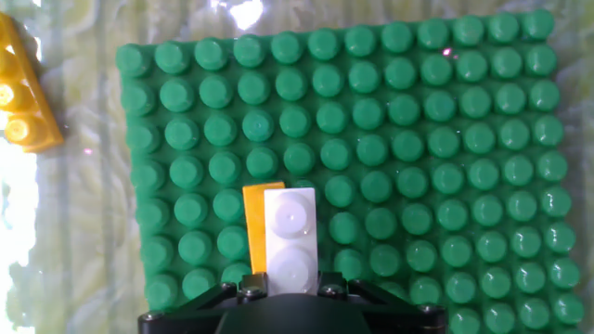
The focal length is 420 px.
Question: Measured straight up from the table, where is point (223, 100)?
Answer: Approx. 6.0 cm.

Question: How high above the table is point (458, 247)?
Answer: Approx. 6.3 cm.

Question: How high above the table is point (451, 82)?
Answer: Approx. 5.4 cm.

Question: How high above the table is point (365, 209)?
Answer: Approx. 5.7 cm.

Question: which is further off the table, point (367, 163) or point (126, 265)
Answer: Point (367, 163).

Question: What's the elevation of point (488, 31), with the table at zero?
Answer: Approx. 5.7 cm.

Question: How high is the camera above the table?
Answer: Approx. 41.2 cm.

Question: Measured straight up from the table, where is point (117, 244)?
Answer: Approx. 0.0 cm.

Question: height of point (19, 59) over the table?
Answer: Approx. 1.6 cm.

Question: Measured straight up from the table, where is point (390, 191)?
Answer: Approx. 6.1 cm.

